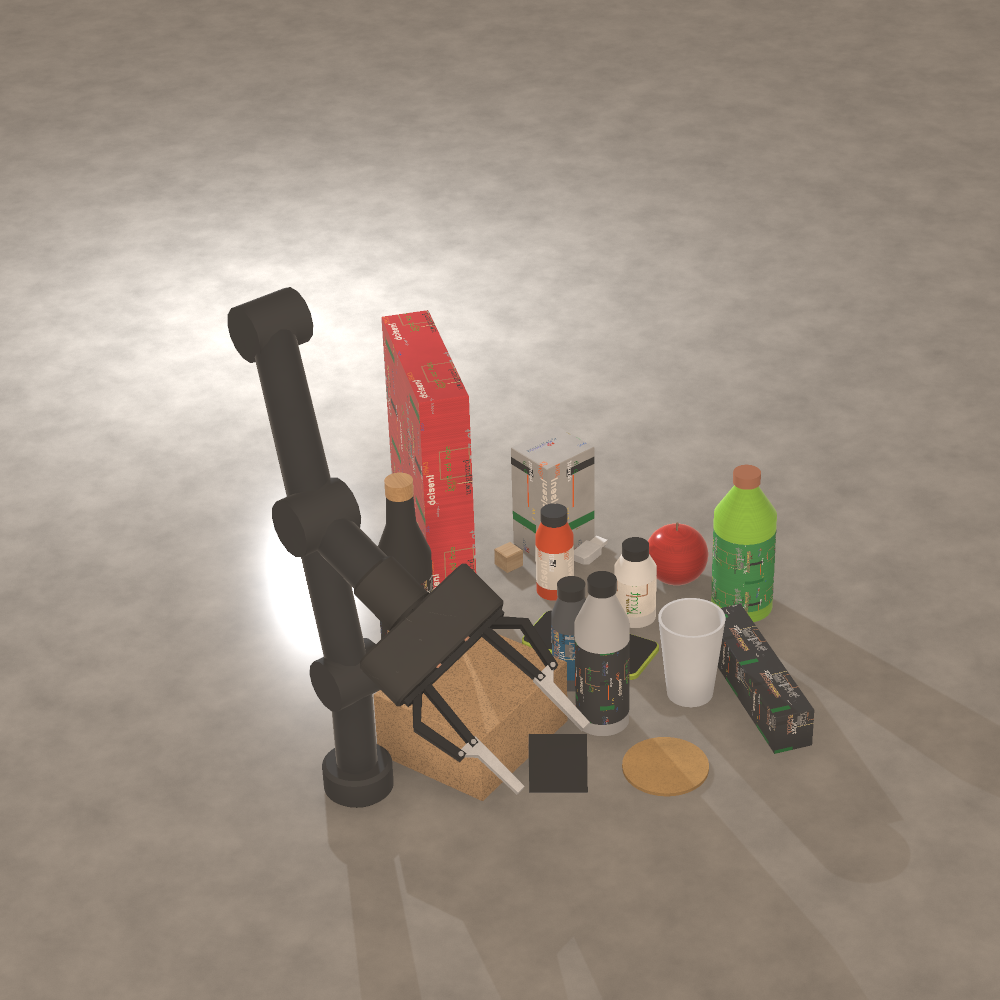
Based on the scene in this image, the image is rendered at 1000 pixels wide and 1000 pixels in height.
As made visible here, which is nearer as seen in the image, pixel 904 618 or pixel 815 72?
pixel 904 618

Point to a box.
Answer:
(764, 684)

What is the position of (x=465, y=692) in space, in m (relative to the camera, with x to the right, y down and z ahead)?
(-0.035, 0.196, 2.223)

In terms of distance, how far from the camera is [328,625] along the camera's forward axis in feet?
6.904

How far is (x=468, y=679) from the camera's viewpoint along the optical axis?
224.1cm

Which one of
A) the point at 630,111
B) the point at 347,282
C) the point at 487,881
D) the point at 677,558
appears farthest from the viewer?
the point at 630,111

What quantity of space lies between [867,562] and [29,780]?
0.975 m

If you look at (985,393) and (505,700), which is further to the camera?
(985,393)

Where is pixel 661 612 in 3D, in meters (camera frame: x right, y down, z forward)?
(0.169, 0.118, 2.293)

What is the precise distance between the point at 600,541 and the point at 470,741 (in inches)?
28.19

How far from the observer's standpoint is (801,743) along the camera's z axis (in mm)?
2254

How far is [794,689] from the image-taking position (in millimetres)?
2262

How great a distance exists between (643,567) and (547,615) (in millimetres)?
127

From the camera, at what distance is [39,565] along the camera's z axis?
2573 millimetres

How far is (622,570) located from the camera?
240.6 centimetres

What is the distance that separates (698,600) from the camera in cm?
231.0

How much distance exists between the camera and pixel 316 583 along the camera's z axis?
2088 millimetres

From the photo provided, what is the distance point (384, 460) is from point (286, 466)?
2.655 feet
